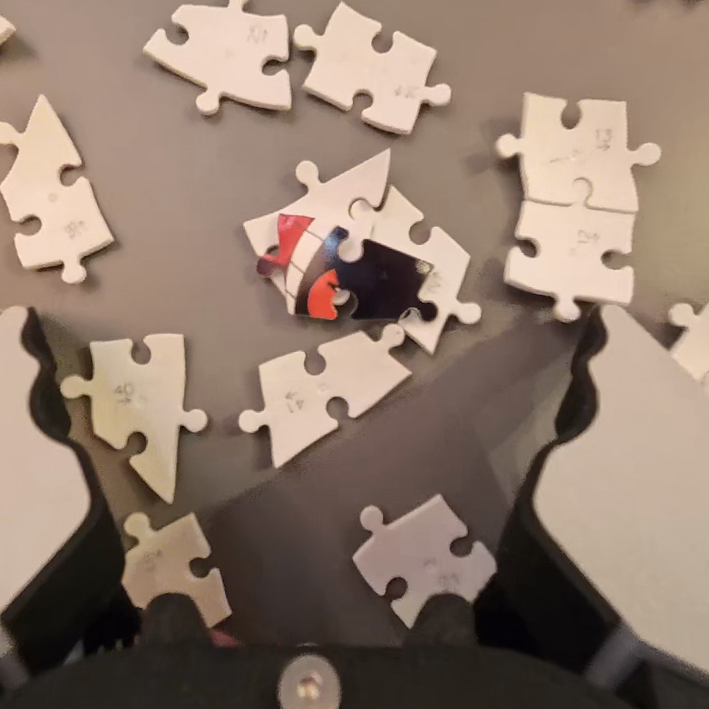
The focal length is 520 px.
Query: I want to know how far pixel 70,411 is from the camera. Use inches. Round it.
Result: ~5 in
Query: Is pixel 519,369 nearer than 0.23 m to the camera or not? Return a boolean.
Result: true
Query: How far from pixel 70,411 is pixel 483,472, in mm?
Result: ~105 mm
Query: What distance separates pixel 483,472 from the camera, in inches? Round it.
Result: ~5 in
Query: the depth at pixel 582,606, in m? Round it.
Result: ~0.06 m
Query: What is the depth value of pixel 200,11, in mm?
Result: ~128 mm
